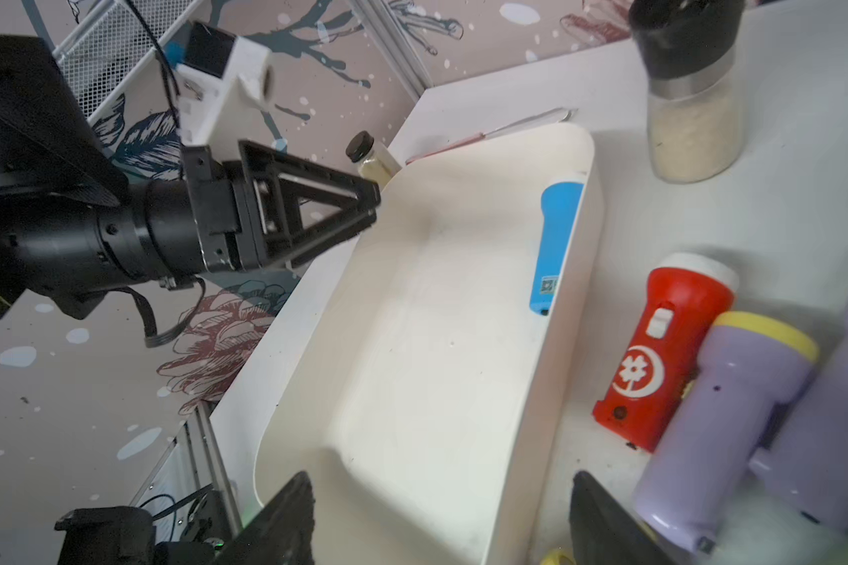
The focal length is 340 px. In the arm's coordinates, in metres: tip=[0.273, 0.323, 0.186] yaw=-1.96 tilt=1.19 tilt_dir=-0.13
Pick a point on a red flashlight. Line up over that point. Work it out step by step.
Red flashlight: at (660, 354)
Going straight down, the gripper lands at: (591, 535)
Error right in the picture ≈ 0.070 m
Error up in the picture ≈ 0.082 m
Picture right, in the arm's axes = (cos(yaw), sin(yaw)) = (cos(-1.96), sin(-1.96)) = (-0.379, -0.925)
Picture up, in the arm's axes = (-sin(yaw), cos(yaw)) = (0.925, -0.379)
Move = error right * picture right + error up * picture up = 0.070 * (-0.379, -0.925) + 0.082 * (0.925, -0.379) = (0.049, -0.096) m
Goal = tip + move = (0.273, 0.323) + (0.049, -0.096) = (0.322, 0.227) m
Distance to move = sqrt(0.049^2 + (-0.096)^2) = 0.108 m
Lined up before the move (within 0.02 m)? 0.108 >= 0.02, so no
